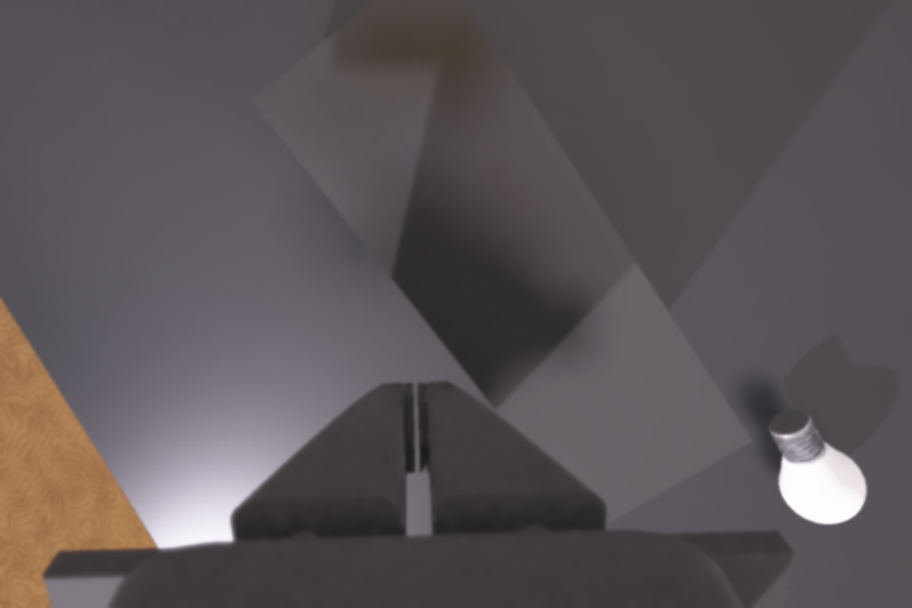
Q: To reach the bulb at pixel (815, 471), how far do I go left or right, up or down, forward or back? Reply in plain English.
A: 13.7 cm to the right, 5.2 cm down and 3.8 cm forward to reach the bulb at pixel (815, 471).
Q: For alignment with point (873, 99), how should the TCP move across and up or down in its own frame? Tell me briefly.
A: Jog 14.3 cm to the right and 6.9 cm up.
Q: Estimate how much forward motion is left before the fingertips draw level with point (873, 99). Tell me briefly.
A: Point (873, 99) is 6.2 cm ahead.
